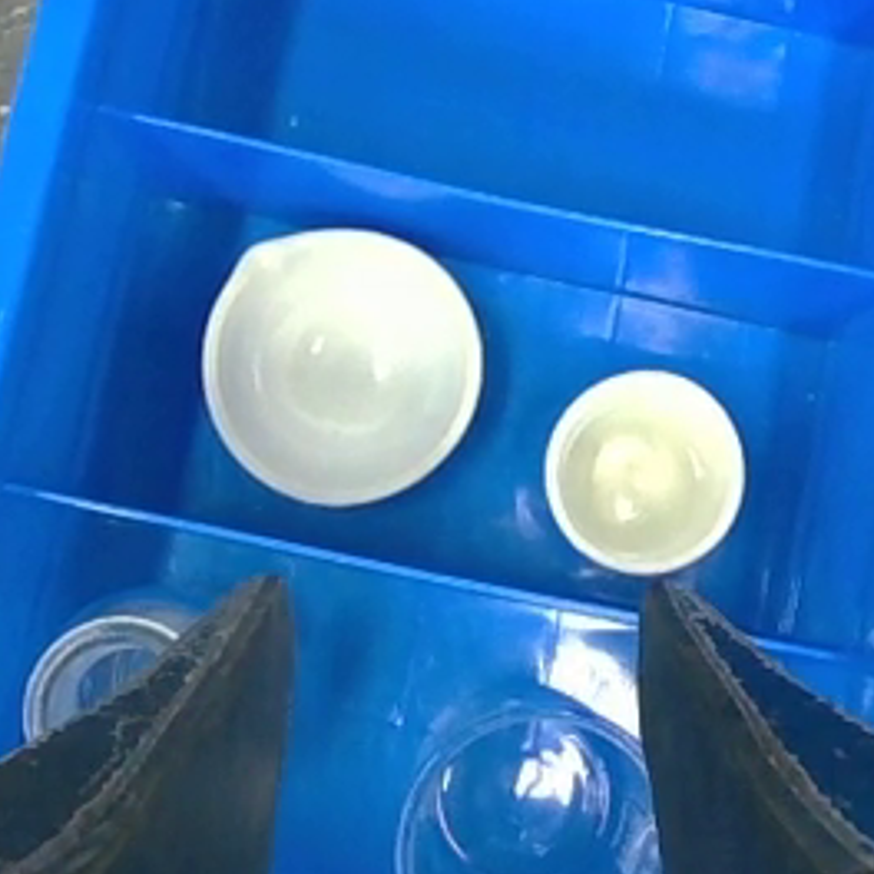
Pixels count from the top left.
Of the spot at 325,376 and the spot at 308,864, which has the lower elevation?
the spot at 308,864
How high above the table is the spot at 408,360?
2.8 centimeters
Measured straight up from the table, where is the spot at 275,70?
0.0 centimeters
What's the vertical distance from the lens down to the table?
33.1 centimeters
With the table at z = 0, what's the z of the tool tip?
18.0 centimeters
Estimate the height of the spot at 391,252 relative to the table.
3.4 centimeters
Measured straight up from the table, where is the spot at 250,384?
2.7 centimeters
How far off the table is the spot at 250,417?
2.7 centimeters
